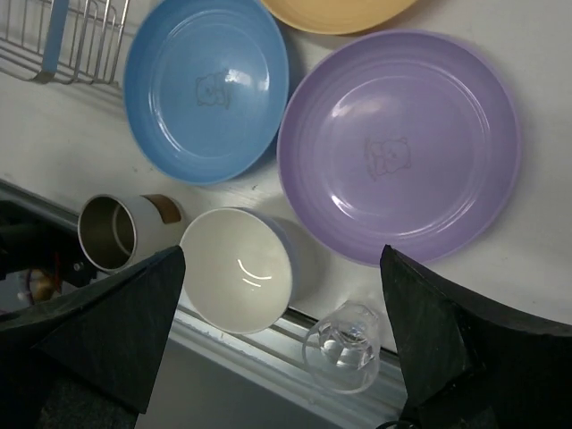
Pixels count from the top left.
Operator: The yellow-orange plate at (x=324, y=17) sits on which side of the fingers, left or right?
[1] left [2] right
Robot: 2
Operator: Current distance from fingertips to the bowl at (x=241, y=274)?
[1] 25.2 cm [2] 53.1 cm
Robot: 1
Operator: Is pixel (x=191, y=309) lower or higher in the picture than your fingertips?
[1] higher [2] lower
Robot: 2
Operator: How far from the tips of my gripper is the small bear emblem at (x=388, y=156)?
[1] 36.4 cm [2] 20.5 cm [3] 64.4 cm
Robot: 2
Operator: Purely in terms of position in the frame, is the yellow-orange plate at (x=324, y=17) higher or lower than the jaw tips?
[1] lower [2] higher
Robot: 2
